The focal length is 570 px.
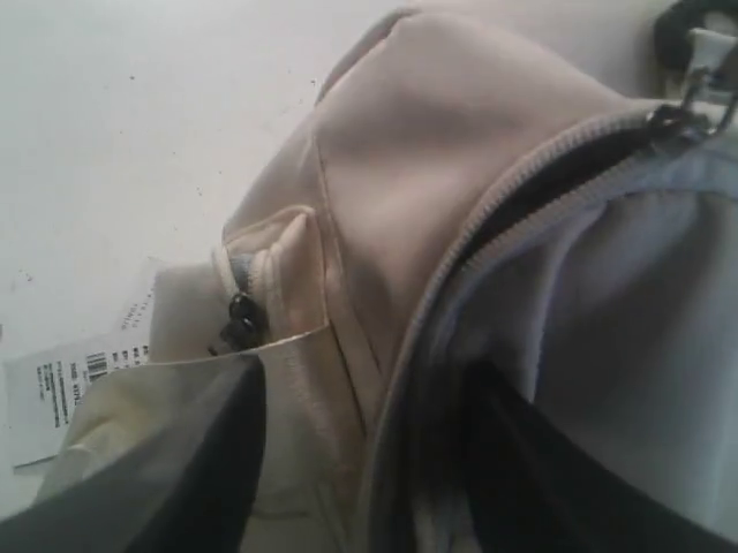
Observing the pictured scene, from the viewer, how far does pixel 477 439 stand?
0.344 feet

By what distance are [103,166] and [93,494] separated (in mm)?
279

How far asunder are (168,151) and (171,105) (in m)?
0.031

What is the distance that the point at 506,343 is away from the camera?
0.107 m

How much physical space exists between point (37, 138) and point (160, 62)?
83 millimetres

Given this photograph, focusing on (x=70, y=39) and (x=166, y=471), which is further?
(x=70, y=39)

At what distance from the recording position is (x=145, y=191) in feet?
1.022

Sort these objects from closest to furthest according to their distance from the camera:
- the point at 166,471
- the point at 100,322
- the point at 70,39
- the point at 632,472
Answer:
the point at 166,471, the point at 632,472, the point at 100,322, the point at 70,39

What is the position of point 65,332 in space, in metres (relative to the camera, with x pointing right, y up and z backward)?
(-0.145, -0.038, -0.276)

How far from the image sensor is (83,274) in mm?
288

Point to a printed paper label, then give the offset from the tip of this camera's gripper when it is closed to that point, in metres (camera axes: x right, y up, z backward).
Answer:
(69, 380), offset (-0.138, -0.028, -0.147)

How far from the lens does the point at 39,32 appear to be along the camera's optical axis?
0.338 metres

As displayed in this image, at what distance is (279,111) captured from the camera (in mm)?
346

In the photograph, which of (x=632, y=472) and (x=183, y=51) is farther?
(x=183, y=51)

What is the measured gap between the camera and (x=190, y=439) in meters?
0.083

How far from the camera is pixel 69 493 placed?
6.9 cm

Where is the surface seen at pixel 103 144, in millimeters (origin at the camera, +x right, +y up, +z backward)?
(-146, 60, -318)

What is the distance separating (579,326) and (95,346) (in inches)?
9.43
